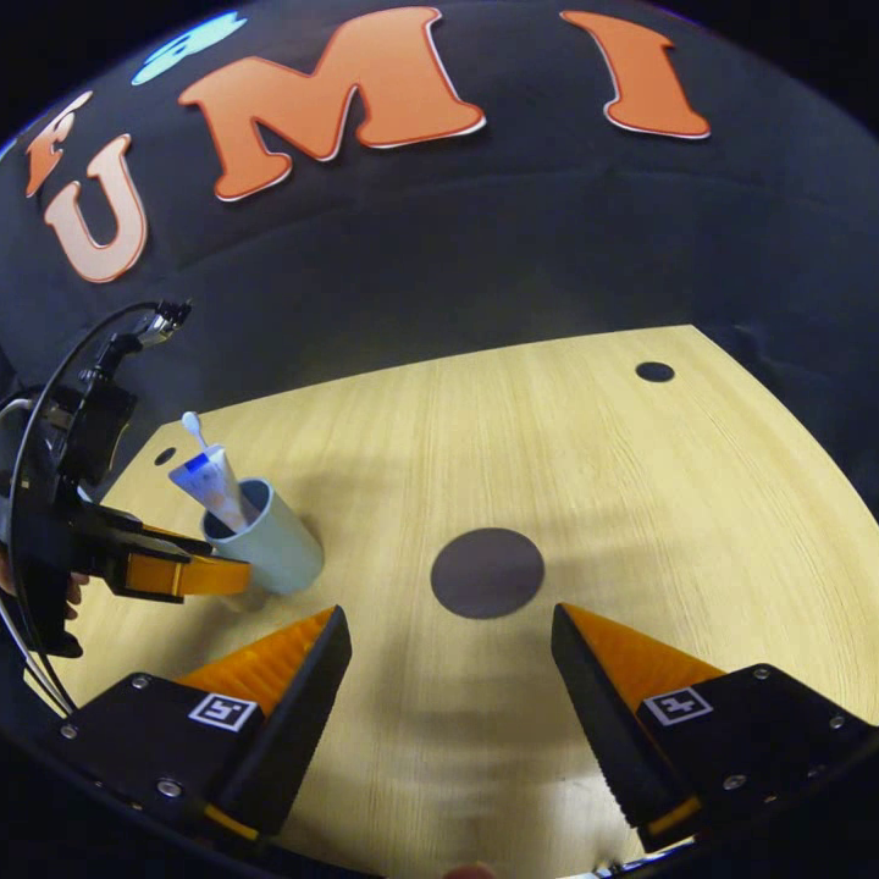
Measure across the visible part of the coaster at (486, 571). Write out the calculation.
Actual span ≈ 8.9 cm
Edge pixels: (431, 573), (545, 573)
Apparent span = 545 - 431 = 114 px
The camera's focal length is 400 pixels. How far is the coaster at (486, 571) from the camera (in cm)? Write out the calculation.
Distance from the camera = focal length · actual span / apparent span = 400 · 8.9 / 114 = 31.2 cm
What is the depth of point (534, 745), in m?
0.19
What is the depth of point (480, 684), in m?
0.23
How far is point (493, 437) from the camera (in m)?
0.43
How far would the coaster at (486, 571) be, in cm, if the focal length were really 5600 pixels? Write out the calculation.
Distance from the camera = focal length · actual span / apparent span = 5600 · 8.9 / 114 = 437.2 cm
